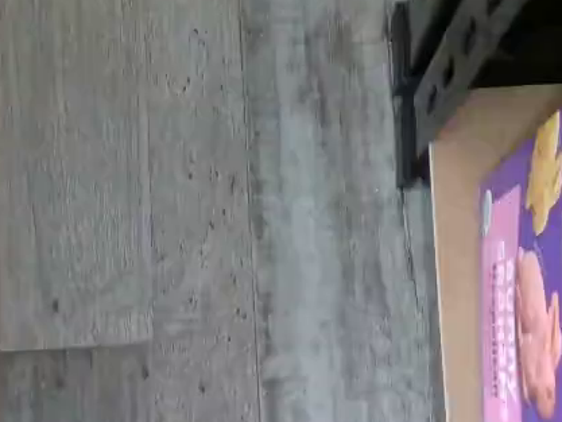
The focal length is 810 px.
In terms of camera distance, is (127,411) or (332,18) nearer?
(127,411)

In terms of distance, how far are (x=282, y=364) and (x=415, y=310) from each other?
0.260 feet

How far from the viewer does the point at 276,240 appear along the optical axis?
457mm

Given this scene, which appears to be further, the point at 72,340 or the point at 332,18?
the point at 332,18

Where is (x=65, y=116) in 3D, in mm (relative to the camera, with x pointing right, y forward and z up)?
(-126, 479, 55)

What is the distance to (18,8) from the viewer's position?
49.5 centimetres

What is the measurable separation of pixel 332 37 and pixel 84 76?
0.148m

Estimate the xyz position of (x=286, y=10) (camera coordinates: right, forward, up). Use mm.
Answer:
(3, 487, 118)

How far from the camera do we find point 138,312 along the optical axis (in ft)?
1.483

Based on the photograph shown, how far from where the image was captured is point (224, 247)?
1.502 ft

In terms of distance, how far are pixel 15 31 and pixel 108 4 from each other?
58 millimetres

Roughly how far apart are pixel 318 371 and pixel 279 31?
199mm

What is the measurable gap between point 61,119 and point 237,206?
0.384ft

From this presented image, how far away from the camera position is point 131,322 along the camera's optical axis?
45.1 centimetres

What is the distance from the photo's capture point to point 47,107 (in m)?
0.481

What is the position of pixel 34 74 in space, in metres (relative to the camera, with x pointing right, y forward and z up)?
(-0.146, 0.485, 0.080)

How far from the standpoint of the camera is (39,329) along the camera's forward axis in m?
0.452

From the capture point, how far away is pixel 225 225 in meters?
0.460

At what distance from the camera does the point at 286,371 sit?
44.3cm

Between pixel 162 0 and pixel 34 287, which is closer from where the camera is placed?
pixel 34 287

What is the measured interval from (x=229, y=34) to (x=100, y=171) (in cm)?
11.1
